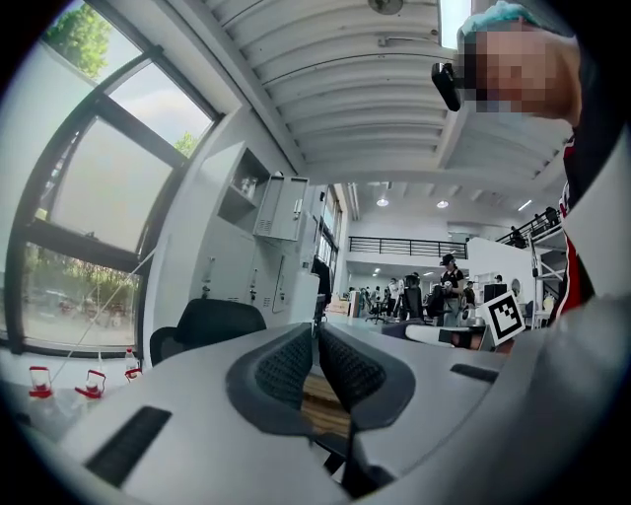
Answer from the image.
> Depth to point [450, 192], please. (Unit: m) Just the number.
4.826
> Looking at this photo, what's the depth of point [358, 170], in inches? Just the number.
73.0
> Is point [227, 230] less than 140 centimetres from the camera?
yes
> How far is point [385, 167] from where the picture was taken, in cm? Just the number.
173.3
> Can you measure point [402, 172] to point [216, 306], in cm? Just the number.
229.6
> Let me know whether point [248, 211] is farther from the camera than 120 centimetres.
no
